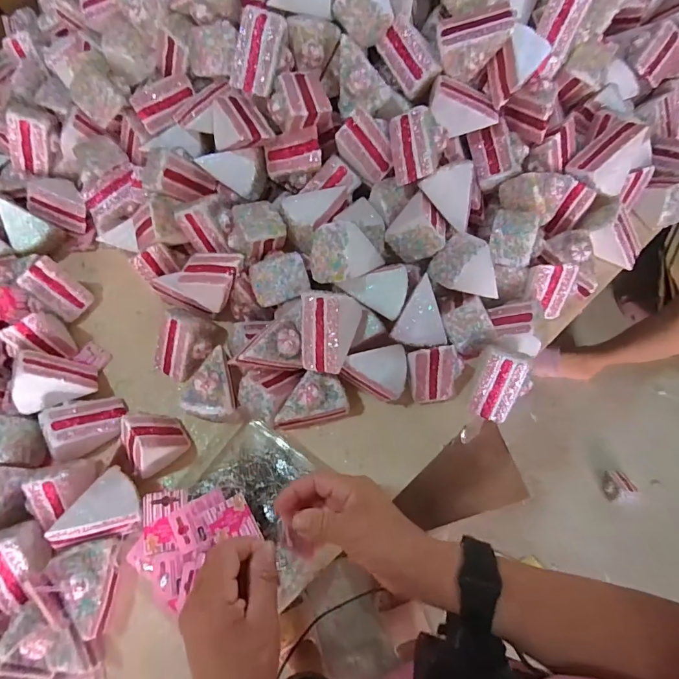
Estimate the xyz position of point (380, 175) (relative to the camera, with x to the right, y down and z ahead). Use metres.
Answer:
(0.056, -0.223, 0.582)

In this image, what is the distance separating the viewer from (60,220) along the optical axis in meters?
0.70

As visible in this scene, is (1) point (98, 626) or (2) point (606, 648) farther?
(1) point (98, 626)

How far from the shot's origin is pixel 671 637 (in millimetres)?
263

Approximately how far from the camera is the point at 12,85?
0.71 metres

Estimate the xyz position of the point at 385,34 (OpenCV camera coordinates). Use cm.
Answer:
(6.3, -41.8, 58.7)

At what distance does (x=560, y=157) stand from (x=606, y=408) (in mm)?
1138

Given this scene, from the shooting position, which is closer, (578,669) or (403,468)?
(578,669)

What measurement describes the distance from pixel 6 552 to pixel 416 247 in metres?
0.57

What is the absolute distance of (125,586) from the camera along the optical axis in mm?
489

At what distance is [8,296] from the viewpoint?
60.8 cm

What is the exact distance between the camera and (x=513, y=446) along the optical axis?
1.34m

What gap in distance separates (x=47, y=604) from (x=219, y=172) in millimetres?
535

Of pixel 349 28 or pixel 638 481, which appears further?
pixel 638 481

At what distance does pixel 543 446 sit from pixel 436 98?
3.739ft

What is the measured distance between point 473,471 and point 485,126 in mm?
562

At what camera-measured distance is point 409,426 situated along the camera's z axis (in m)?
0.56

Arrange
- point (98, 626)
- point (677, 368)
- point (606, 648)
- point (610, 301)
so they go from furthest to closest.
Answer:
point (610, 301) → point (677, 368) → point (98, 626) → point (606, 648)

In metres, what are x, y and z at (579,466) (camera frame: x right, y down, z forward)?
(0.761, 0.404, 1.357)

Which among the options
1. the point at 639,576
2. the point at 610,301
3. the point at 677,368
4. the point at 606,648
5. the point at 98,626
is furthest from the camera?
the point at 610,301

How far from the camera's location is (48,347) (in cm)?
58.8

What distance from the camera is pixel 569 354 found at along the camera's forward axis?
4.761 ft

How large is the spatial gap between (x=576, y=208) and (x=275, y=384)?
0.49 m
